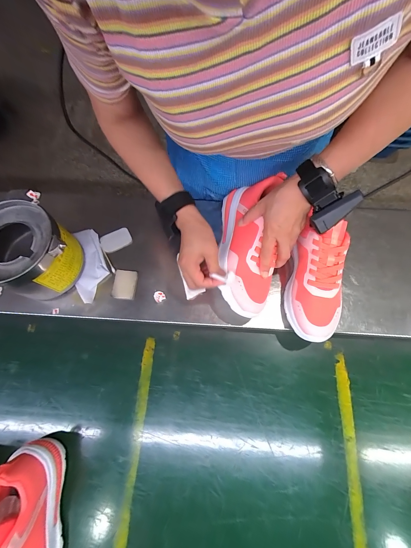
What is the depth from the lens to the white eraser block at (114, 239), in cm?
48.9
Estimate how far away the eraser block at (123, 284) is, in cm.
45.4
